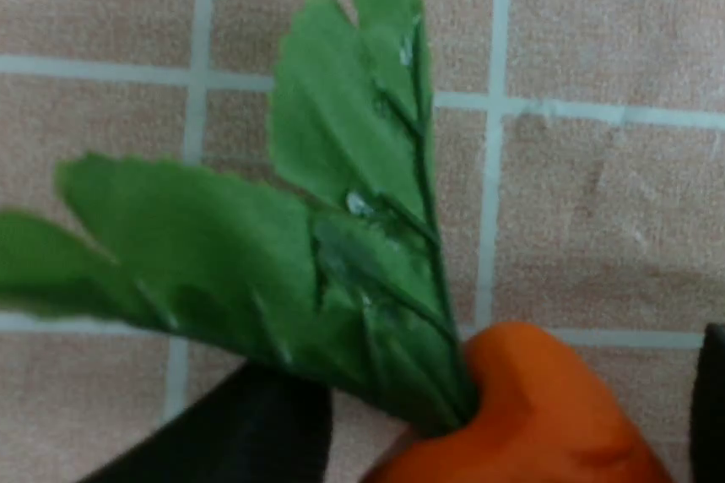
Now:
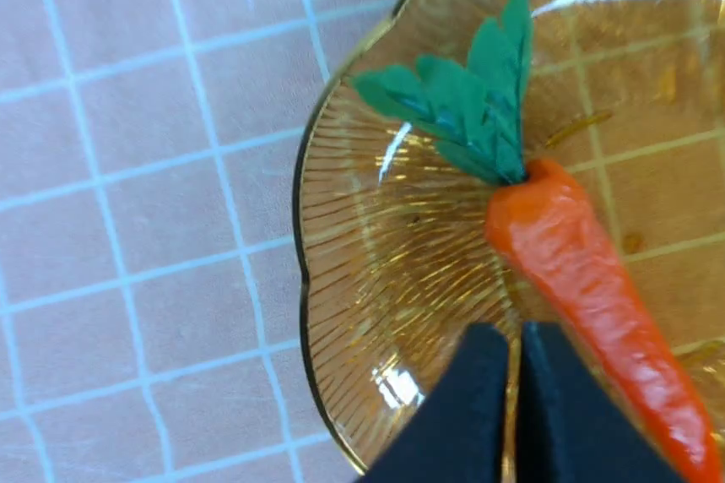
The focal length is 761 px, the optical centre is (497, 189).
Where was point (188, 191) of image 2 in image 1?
out of view
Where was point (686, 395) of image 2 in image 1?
out of view
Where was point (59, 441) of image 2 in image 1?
out of view
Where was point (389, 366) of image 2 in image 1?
out of view
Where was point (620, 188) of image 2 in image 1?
out of view
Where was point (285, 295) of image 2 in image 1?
out of view
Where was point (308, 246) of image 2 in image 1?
out of view
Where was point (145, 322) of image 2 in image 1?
out of view
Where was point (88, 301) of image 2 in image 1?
out of view
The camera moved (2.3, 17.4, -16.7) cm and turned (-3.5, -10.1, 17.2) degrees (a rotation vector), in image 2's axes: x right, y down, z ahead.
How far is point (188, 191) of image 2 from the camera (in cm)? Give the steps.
Match in image 1: out of view, so can't triangulate
Estimated depth ~ 29.2 cm
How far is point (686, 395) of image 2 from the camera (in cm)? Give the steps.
Match in image 1: out of view, so can't triangulate
Estimated depth ~ 26.3 cm
